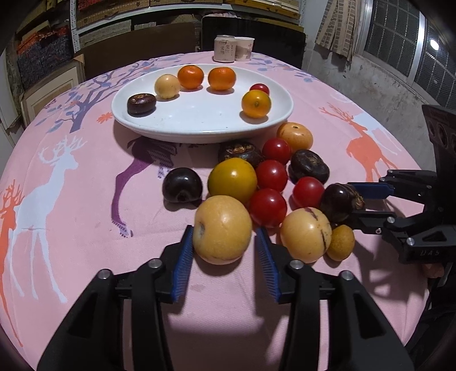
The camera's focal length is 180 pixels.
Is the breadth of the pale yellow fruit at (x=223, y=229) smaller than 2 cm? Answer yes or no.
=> No
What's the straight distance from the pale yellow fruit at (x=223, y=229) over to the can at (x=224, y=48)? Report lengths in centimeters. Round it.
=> Roughly 52 cm
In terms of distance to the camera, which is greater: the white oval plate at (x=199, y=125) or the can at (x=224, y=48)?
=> The can
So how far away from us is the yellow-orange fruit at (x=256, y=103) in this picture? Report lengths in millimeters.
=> Roughly 189 mm
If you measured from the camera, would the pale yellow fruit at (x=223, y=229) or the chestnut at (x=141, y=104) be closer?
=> The pale yellow fruit
